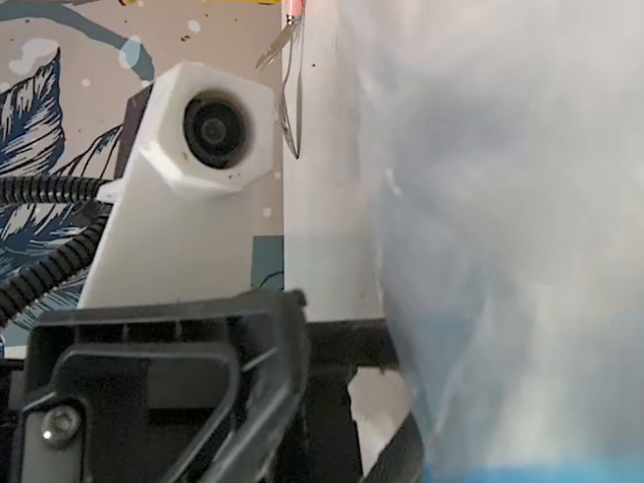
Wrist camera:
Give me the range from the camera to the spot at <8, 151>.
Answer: 64.8 centimeters
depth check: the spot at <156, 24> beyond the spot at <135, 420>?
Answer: yes
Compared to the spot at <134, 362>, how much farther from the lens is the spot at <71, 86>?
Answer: 50.5 centimeters
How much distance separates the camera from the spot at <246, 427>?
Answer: 11.0 centimeters
